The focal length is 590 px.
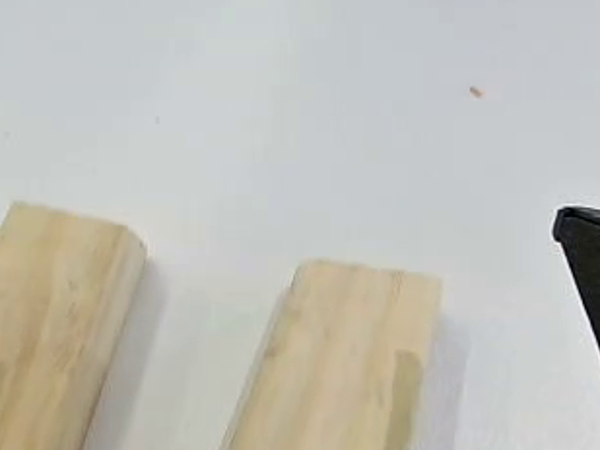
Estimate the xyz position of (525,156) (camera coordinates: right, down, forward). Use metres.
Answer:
(0.072, -0.023, 0.195)

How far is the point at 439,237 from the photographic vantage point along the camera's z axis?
0.177 m

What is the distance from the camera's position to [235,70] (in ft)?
0.723

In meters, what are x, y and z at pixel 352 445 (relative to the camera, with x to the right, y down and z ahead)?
(0.010, 0.044, 0.123)

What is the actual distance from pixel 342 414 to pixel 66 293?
2.76 inches

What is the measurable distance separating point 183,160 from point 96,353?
80 mm

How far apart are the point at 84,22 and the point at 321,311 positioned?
0.572ft

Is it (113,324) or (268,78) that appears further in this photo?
(268,78)

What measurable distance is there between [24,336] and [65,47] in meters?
0.142

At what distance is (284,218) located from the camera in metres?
0.182

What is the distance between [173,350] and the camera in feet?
0.515

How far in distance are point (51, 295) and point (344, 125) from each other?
0.368ft

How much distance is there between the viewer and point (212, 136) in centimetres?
20.2

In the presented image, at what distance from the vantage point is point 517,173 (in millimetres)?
192

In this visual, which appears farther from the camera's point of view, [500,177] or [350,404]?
[500,177]

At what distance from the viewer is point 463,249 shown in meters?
0.175

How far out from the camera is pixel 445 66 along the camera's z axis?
8.69 inches

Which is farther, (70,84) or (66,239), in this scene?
(70,84)

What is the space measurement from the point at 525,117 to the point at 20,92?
0.602 ft

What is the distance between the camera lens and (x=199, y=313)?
163 mm

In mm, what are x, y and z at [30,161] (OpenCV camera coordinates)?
(-92, -22, 195)
